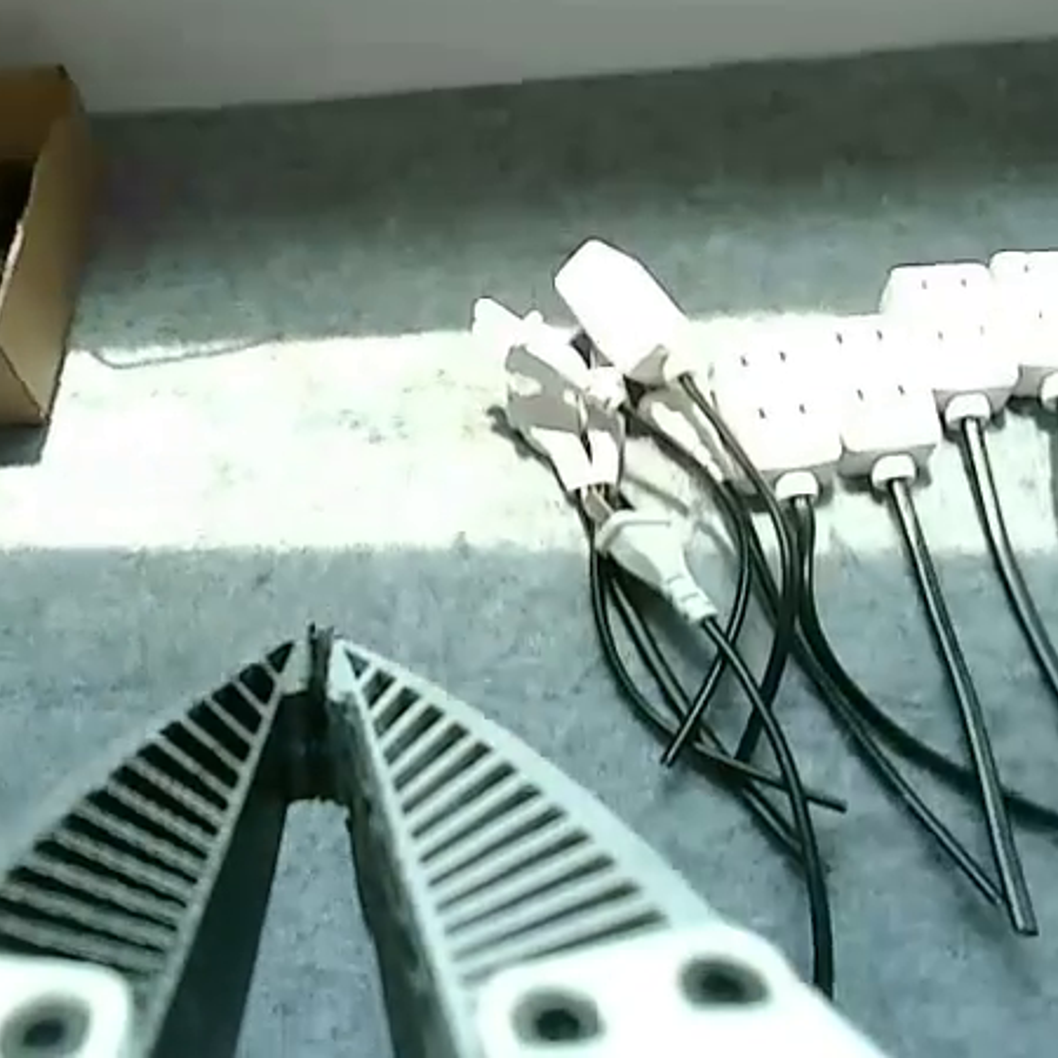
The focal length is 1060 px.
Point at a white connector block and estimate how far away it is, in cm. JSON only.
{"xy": [943, 304], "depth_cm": 30.7}
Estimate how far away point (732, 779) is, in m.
0.264
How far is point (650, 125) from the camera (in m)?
0.383
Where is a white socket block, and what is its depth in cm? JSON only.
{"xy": [619, 304], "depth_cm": 31.6}
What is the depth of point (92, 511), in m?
0.330
